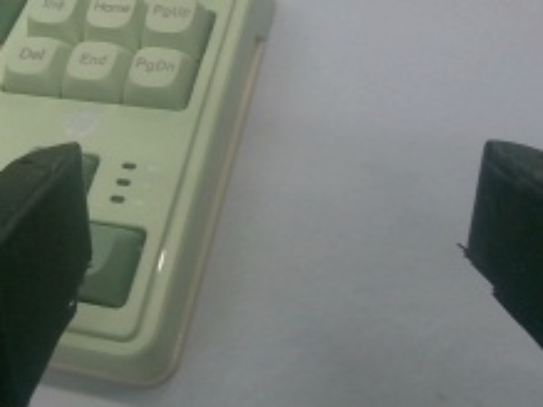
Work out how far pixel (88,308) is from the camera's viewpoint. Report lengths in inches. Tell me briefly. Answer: Roughly 4.8 inches from the viewpoint.
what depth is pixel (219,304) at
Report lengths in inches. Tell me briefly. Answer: It's 5.8 inches away.
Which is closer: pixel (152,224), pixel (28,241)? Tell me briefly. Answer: Pretty sure it's pixel (28,241).
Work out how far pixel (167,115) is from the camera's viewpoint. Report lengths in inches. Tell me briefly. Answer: Close to 5.8 inches.
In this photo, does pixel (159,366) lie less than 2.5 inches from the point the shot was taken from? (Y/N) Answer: N
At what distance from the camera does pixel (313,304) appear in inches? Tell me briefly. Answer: It's roughly 5.8 inches from the lens.
